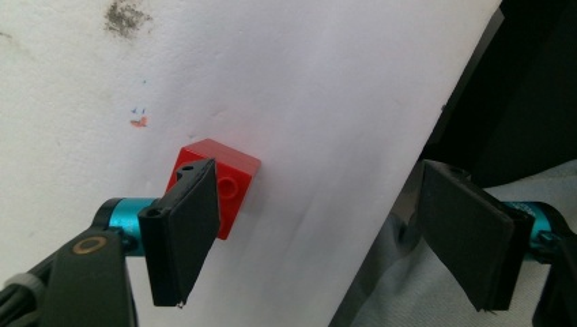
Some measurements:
Please verify whether the lens is less than 2.6 inches from the red brick at (227, 179). Answer yes or no.

No.

How far is the spot at (378, 198) from me, looking through this camera (inches)?

6.2

whats closer to the camera the spot at (293, 281) or the spot at (183, 154)

spot at (183, 154)

